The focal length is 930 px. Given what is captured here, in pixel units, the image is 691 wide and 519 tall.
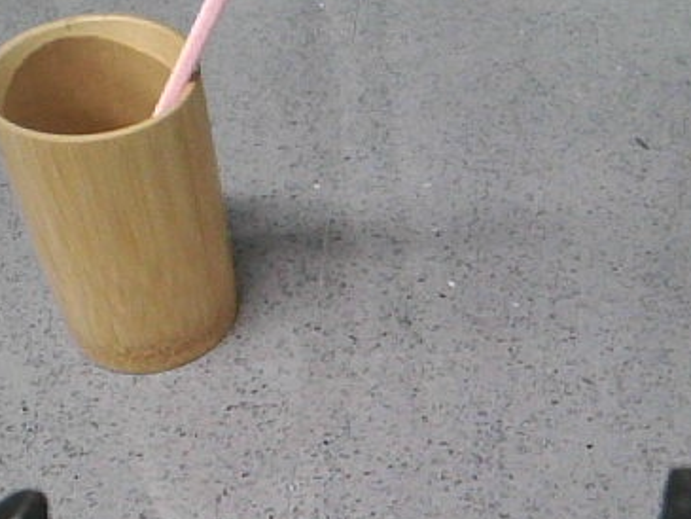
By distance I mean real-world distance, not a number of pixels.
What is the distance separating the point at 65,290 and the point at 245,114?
7.94 inches

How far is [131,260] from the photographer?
355 mm

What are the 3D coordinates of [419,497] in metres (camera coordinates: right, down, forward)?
(0.029, 0.093, 0.363)

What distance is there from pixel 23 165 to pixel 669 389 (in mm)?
275

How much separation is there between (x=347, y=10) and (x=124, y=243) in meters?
0.33

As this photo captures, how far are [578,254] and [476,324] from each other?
0.07 m

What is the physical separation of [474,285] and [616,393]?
0.09 m

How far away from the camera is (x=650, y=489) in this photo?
364 mm

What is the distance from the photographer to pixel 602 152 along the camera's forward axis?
515mm

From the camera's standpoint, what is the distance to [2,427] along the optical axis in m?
0.39

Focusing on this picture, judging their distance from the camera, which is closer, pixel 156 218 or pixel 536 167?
pixel 156 218

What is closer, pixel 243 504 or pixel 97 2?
pixel 243 504

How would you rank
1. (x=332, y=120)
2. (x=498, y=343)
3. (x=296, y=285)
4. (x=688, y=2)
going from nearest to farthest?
(x=498, y=343) → (x=296, y=285) → (x=332, y=120) → (x=688, y=2)

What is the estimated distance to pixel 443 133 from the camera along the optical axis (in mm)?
530

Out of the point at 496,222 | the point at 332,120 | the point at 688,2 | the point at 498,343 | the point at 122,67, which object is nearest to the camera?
the point at 122,67

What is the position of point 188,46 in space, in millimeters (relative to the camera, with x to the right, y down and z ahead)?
(-55, -74, 331)

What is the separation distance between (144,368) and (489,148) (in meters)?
0.23

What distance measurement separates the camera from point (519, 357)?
0.41 metres

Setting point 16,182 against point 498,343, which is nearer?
point 16,182

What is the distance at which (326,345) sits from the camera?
419 mm

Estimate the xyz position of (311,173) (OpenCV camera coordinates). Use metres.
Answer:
(-0.018, -0.047, 0.507)

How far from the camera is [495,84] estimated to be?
56.2 centimetres

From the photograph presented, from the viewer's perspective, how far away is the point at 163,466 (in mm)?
374
